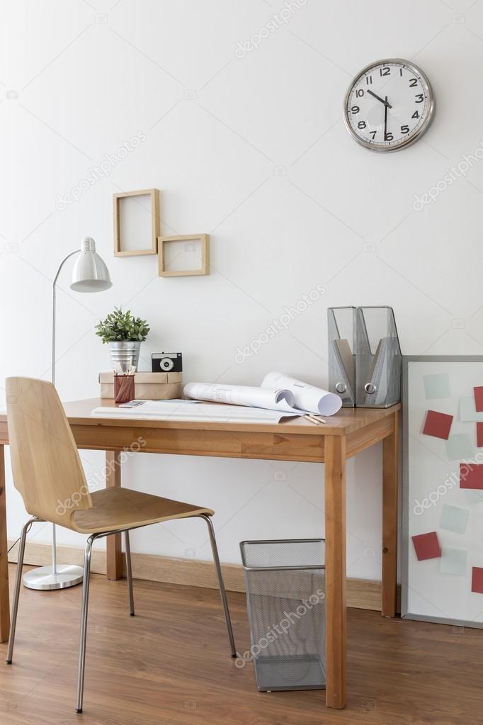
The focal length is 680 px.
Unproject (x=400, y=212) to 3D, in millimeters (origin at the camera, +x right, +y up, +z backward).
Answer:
(516, 485, -2211)

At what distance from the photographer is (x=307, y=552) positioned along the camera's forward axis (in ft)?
6.81

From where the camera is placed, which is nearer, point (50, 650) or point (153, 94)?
point (50, 650)

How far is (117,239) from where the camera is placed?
104 inches

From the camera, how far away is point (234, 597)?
7.92 ft

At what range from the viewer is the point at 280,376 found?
2.18 m

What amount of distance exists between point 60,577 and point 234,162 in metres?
1.69

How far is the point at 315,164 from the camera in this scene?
232 centimetres

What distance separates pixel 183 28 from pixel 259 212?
0.77 metres

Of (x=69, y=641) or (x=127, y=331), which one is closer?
(x=69, y=641)

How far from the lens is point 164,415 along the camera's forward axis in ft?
6.21

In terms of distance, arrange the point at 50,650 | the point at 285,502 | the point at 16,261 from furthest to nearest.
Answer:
1. the point at 16,261
2. the point at 285,502
3. the point at 50,650

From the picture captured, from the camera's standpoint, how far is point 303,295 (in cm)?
236

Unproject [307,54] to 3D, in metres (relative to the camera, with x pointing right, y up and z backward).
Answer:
(0.22, 1.05, -2.33)

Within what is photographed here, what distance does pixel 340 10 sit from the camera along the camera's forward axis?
7.46 feet

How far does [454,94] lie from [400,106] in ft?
0.54

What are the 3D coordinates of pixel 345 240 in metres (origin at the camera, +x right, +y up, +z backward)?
(0.35, 0.41, -2.29)

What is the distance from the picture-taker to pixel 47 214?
2.82m

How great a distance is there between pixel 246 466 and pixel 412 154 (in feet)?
3.96

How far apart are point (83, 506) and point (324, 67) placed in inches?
64.1

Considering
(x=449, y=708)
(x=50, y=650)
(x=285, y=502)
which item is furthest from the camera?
(x=285, y=502)

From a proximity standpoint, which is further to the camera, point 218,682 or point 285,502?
point 285,502

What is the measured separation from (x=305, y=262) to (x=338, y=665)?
4.22 ft
